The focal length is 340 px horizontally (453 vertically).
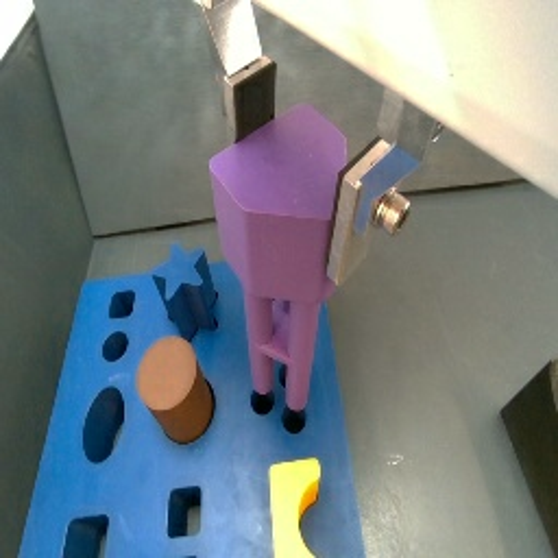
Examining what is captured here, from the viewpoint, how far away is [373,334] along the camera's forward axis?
34.3cm

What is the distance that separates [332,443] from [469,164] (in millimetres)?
323

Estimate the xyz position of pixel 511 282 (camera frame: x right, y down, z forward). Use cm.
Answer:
(25.4, 0.1, 36.0)

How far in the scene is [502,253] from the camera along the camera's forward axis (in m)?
0.377

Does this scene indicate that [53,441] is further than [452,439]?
No

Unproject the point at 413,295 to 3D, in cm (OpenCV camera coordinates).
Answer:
(14.9, 1.1, 36.0)

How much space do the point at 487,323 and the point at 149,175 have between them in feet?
1.288

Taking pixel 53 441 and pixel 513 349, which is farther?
pixel 513 349

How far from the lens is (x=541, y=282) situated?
14.08 inches

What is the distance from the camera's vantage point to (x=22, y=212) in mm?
334

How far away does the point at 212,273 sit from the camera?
32.7 cm

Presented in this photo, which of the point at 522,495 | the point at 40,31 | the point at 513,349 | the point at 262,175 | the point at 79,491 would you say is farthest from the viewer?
the point at 40,31

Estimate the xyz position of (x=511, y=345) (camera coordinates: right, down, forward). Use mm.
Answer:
(232, 47, 328)

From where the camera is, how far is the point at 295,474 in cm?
19.4

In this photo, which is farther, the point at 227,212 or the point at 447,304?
the point at 447,304

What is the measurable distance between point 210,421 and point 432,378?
206 mm

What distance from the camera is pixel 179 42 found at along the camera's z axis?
38.7cm

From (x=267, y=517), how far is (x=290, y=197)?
17.0cm

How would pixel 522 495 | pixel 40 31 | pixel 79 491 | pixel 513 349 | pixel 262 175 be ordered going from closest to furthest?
pixel 262 175, pixel 79 491, pixel 522 495, pixel 513 349, pixel 40 31

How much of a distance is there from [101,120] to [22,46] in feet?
0.293

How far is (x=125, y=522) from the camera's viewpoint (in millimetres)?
234

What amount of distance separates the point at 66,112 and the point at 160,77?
115 millimetres

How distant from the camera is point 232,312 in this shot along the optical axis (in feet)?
1.003
